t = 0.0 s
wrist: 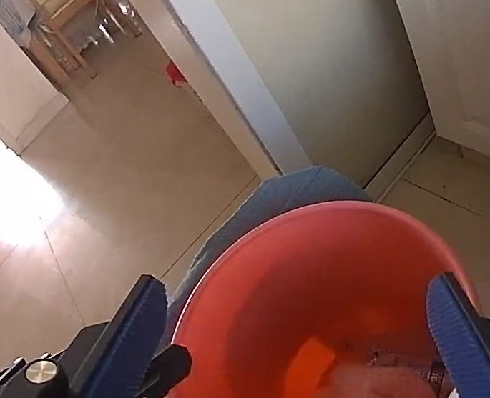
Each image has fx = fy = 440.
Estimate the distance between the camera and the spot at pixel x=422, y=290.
Approximately 31 cm
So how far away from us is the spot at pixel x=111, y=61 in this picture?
Approximately 231 cm
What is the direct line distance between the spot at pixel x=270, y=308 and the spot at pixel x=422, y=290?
Approximately 13 cm
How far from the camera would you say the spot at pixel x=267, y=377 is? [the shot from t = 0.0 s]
Approximately 40 cm
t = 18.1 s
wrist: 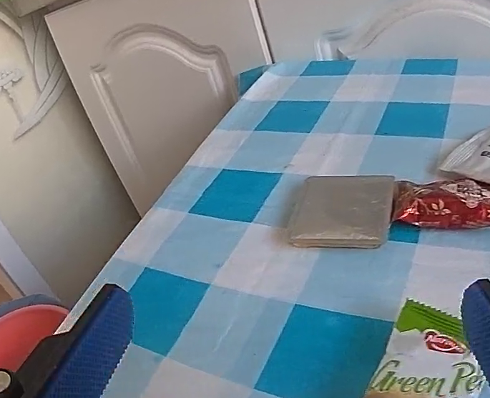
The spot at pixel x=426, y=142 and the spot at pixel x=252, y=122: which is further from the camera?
The spot at pixel x=252, y=122
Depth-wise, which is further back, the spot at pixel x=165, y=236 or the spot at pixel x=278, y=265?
The spot at pixel x=165, y=236
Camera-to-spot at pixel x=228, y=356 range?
Approximately 23 cm
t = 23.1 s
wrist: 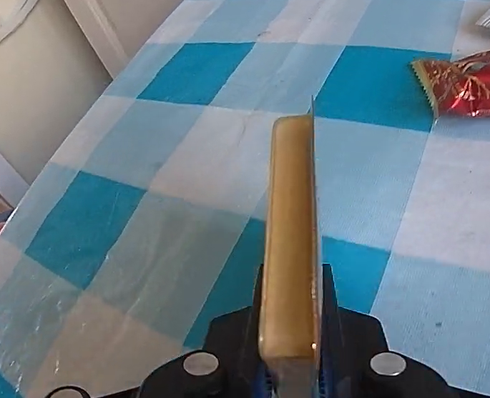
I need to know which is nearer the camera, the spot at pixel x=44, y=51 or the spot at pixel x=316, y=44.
The spot at pixel x=316, y=44
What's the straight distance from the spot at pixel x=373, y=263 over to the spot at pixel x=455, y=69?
Approximately 9 cm
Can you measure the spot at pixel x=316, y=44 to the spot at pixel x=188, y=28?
Approximately 11 cm
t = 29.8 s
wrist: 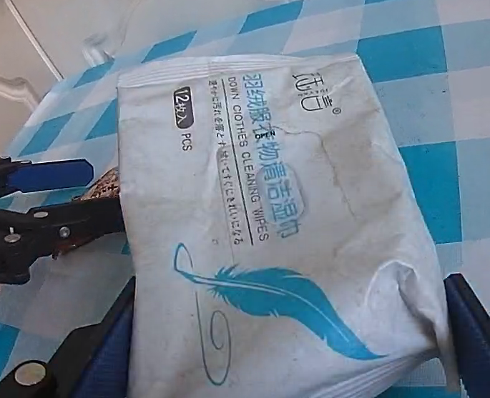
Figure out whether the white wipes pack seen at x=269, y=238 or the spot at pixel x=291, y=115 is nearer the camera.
The white wipes pack seen at x=269, y=238
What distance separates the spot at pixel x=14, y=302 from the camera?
Approximately 25 cm
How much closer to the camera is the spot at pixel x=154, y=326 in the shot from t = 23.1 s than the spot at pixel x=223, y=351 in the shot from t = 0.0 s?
19 cm
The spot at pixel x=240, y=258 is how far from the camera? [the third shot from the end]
Approximately 28 cm
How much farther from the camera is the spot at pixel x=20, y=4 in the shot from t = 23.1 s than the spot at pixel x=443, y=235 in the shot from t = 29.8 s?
49 cm
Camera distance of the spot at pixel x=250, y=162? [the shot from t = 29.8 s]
Approximately 13 cm
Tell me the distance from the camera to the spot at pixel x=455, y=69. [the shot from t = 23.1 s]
Approximately 16 cm
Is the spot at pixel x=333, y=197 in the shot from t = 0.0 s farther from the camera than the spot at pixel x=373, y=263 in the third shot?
Yes
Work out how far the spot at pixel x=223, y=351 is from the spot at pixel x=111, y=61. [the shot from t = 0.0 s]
Approximately 228 cm
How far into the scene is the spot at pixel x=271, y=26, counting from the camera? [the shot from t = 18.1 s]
Approximately 49 cm
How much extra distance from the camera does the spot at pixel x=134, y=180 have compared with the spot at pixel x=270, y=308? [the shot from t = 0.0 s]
Approximately 108 cm
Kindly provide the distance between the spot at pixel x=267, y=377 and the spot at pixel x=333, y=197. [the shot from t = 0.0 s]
Approximately 19 cm
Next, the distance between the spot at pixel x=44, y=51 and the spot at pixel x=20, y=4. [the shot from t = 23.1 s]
Approximately 10 cm
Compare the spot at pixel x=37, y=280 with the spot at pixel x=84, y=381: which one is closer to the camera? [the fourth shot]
The spot at pixel x=84, y=381
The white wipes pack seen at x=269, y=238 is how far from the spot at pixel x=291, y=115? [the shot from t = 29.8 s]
Approximately 5 cm
